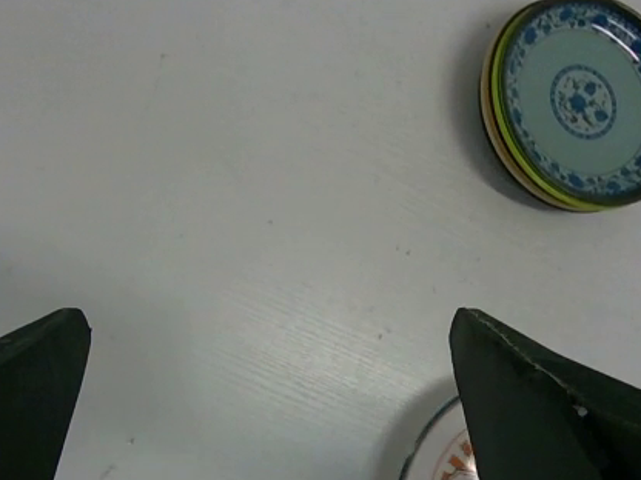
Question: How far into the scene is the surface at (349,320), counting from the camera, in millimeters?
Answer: Approx. 380 mm

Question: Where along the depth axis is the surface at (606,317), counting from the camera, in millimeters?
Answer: Approx. 435 mm

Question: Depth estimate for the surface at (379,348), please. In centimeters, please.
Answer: Approx. 38.3 cm

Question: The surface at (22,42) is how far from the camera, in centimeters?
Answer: Approx. 34.9 cm

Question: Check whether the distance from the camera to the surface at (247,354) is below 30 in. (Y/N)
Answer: Y

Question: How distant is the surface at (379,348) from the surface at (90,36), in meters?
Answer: Approx. 0.263 m

